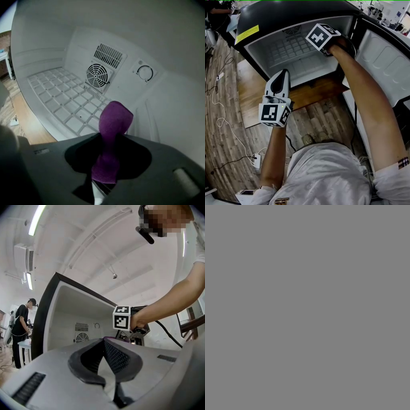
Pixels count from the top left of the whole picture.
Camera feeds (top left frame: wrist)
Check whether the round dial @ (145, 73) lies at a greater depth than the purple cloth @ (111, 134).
yes
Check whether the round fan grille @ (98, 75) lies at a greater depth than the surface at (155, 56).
yes
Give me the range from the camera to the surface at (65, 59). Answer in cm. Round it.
21 cm
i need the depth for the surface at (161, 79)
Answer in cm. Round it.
11 cm
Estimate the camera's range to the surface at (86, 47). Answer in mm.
164 mm
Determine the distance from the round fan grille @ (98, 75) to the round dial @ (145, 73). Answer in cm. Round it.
14 cm
